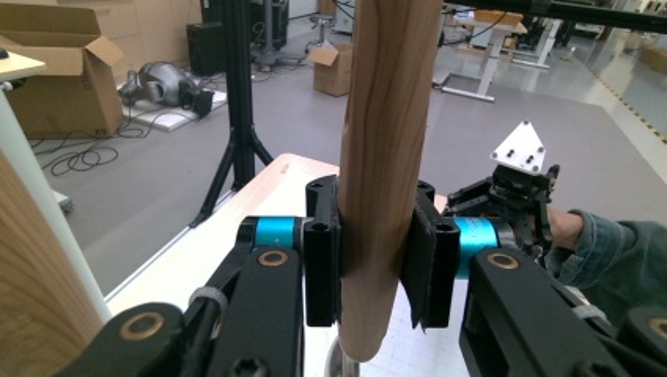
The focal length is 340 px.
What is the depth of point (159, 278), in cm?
51.0
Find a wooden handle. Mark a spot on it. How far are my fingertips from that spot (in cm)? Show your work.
Where the fingertips would meet: pixel (365, 207), depth ≈ 11.2 cm
Wooden handle: pixel (397, 22), depth ≈ 6.4 cm
Forward = object depth − fingertip depth = 6.4 − 11.2 = -4.8 cm
Right of the fingertips ≈ 0.1 cm
Down from the fingertips ≈ -3.8 cm
Straight-line distance = √(forward² + right² + down²) = √((-4.8)² + 0.1² + (-3.8)²) = 6.1 cm
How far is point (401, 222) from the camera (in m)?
0.086
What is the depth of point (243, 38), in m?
1.340
